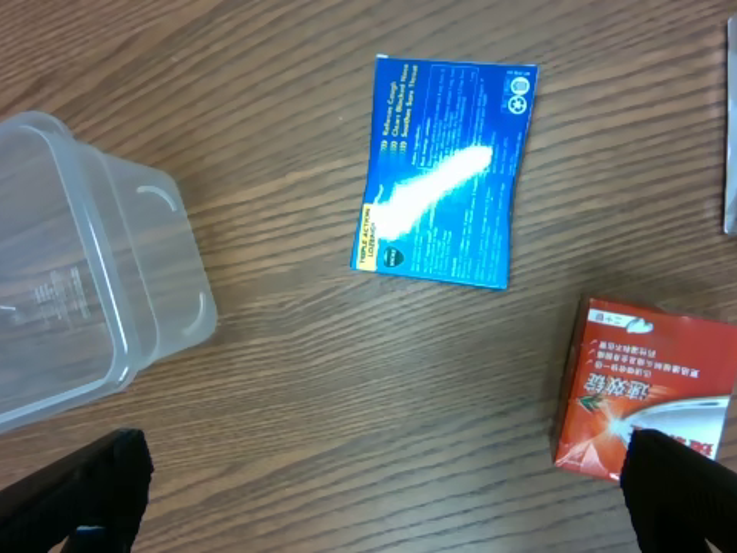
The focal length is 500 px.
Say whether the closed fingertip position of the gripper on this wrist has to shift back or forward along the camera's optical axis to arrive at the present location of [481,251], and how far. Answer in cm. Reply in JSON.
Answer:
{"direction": "forward", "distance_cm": 15.3}

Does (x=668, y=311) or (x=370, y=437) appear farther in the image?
(x=370, y=437)

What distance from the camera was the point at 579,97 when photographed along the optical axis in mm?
261

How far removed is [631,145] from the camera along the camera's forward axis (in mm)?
256

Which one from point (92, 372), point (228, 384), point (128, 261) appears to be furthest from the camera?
point (92, 372)

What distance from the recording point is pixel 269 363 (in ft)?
1.02

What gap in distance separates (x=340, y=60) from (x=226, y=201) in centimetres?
10.9

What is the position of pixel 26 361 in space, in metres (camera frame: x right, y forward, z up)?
(-0.240, 0.353, -0.060)

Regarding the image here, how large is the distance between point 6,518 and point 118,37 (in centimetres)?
34.1

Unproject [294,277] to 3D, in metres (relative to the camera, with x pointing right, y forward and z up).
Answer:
(-0.045, 0.304, 0.000)

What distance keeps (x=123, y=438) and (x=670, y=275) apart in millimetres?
262

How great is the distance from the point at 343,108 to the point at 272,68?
0.170 ft

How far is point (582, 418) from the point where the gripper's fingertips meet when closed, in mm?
180

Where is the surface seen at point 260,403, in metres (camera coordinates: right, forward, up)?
(-0.067, 0.313, -0.079)

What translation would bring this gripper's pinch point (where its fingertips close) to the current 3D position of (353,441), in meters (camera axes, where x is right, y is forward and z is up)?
(-0.011, 0.205, -0.065)

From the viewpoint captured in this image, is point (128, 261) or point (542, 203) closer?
point (128, 261)

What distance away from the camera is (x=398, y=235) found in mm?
257

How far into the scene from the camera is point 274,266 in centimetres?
30.6

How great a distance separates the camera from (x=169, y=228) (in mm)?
294

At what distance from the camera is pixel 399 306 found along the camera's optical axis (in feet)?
0.95

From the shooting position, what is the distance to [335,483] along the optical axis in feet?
1.00

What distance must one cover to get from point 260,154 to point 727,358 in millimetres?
269

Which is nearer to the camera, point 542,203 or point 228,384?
point 542,203

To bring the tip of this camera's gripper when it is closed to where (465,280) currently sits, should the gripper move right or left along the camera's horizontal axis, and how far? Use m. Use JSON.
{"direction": "right", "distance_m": 0.047}

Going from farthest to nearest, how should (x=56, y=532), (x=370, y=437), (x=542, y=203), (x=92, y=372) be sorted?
(x=92, y=372) → (x=370, y=437) → (x=542, y=203) → (x=56, y=532)

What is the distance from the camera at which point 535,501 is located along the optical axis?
27.7 cm

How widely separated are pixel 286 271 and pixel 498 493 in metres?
0.18
